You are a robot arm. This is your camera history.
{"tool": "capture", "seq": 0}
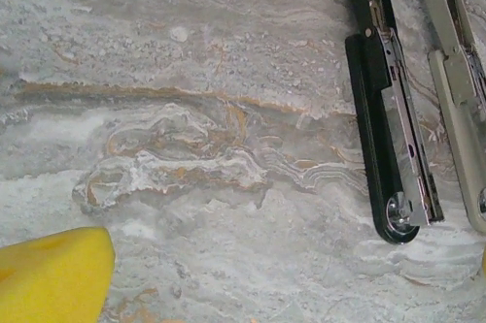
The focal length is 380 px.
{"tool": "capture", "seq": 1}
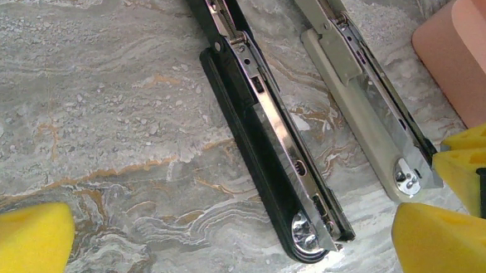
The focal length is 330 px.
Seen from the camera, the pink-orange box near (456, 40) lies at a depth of 25.3 cm.
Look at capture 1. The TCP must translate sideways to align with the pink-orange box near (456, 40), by 17.6 cm to the right.
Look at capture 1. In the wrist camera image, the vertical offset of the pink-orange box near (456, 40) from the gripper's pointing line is 0.4 cm up.
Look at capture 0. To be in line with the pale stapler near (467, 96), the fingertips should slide 13.6 cm to the right.
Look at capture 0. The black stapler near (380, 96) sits 26.9 cm from the camera.
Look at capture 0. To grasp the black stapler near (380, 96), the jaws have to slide right.
